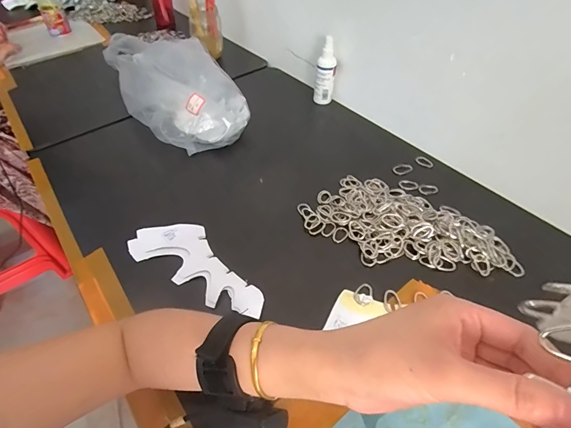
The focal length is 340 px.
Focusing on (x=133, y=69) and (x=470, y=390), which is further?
(x=133, y=69)

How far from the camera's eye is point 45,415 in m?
0.223

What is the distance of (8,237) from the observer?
4.023ft

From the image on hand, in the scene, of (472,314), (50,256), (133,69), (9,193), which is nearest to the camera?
(472,314)

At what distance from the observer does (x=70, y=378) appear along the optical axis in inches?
9.48

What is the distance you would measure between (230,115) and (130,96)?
20.4 centimetres

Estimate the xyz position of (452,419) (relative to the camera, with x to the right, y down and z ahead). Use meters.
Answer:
(0.162, 0.203, 0.352)

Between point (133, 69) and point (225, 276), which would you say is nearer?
point (225, 276)

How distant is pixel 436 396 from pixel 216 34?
0.858 metres

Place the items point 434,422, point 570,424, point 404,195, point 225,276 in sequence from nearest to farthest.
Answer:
1. point 570,424
2. point 434,422
3. point 225,276
4. point 404,195

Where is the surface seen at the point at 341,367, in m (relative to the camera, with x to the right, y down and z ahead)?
(0.031, 0.089, 0.199)

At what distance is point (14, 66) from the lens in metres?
0.794

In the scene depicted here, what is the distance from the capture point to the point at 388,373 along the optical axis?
18.8 centimetres

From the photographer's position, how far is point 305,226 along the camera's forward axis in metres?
0.501

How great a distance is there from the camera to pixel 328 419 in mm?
343

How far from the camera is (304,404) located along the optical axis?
0.348 m

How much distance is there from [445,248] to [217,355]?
363mm

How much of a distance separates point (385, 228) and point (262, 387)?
0.318 m

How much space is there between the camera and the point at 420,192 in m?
0.567

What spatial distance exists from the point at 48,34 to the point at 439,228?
3.558 ft

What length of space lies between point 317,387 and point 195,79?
1.861 feet

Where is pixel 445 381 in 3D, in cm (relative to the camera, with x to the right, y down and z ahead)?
(7.9, 8.4, 18.0)
